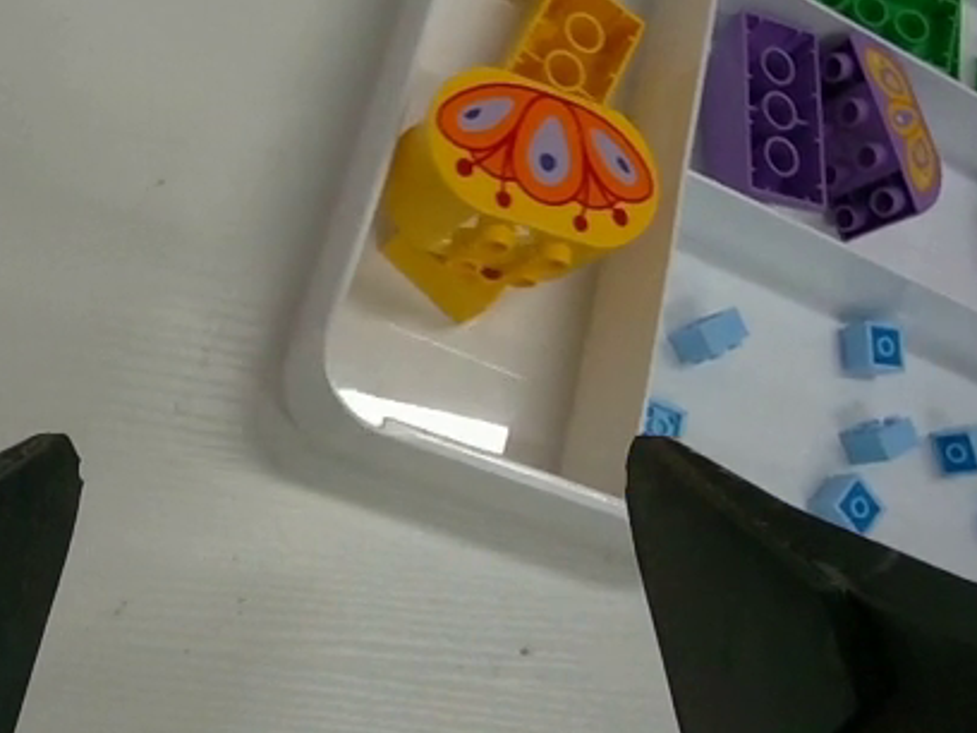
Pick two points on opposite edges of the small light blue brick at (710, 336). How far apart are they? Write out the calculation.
Actual span ≈ 2.2 cm
Edge pixels: (676, 351), (742, 323)
Apparent span = √((742 - 676)² + (351 - 323)²) = 72 px
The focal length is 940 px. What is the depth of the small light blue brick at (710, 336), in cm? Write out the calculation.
Distance from the camera = focal length × actual span / apparent span = 940 × 2.2 / 72 = 28.7 cm
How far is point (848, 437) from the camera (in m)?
0.308
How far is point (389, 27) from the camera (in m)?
0.284
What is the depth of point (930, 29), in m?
0.339
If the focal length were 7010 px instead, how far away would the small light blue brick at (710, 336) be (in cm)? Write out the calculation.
Distance from the camera = focal length × actual span / apparent span = 7010 × 2.2 / 72 = 214.2 cm
